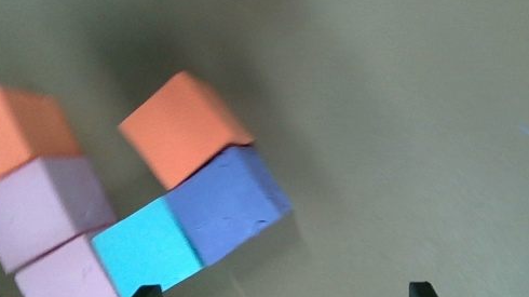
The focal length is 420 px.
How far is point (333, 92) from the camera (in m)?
0.35
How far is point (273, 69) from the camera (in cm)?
35.0
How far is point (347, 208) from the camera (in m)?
0.34
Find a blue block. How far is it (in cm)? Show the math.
Location: (231, 199)
Endpoints: (203, 167), (250, 237)
Apparent size = √((250 − 203)² + (237 − 167)²) = 84 px
Actual size ≈ 5.8 cm
Distance = focal length × actual size ÷ apparent size = 420 × 5.8 ÷ 84 = 29.0 cm
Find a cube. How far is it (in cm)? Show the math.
Location: (51, 201)
Endpoints: (23, 166), (60, 243)
Apparent size = √((60 − 23)² + (243 − 166)²) = 85 px
Actual size ≈ 6.2 cm
Distance = focal length × actual size ÷ apparent size = 420 × 6.2 ÷ 85 = 30.6 cm
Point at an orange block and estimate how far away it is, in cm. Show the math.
Location: (184, 125)
Endpoints: (153, 95), (207, 160)
Apparent size = √((207 − 153)² + (160 − 95)²) = 85 px
Actual size ≈ 6.2 cm
Distance = focal length × actual size ÷ apparent size = 420 × 6.2 ÷ 85 = 30.6 cm
